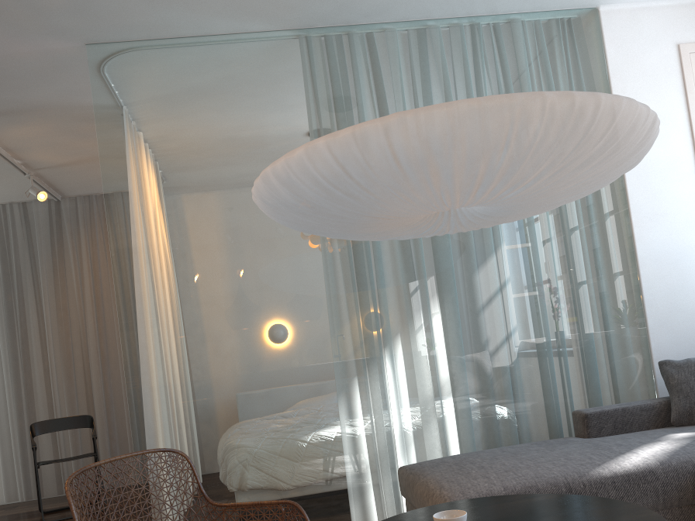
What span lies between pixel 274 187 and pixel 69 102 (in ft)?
8.89

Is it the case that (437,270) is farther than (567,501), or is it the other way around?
(437,270)

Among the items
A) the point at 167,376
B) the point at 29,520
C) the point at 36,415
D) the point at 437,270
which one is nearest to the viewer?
the point at 167,376

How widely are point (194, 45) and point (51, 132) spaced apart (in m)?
1.66

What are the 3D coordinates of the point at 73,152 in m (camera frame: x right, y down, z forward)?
(-2.09, -0.82, 5.32)

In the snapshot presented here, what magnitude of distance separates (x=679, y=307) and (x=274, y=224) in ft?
7.64

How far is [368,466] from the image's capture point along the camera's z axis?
11.7 ft

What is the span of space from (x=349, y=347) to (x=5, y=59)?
2390mm

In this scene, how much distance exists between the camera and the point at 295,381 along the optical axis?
3576mm

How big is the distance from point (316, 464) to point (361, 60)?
2209mm

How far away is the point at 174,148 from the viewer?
12.1ft

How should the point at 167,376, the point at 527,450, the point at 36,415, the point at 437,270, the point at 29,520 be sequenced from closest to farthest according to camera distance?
the point at 527,450 → the point at 167,376 → the point at 437,270 → the point at 29,520 → the point at 36,415

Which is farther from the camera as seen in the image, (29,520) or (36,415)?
(36,415)

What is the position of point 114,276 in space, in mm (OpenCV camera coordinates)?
(-1204, 84, 3546)

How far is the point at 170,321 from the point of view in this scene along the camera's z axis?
3.55 metres

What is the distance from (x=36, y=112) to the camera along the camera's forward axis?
4483 millimetres

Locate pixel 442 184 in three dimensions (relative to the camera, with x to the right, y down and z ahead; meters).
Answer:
(0.29, -0.23, 2.12)

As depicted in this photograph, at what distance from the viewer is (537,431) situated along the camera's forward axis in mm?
3689

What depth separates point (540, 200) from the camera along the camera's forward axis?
2452mm

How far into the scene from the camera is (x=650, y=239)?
393 cm

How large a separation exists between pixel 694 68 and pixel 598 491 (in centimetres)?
276

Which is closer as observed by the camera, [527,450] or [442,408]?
[527,450]

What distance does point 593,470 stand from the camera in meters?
2.60
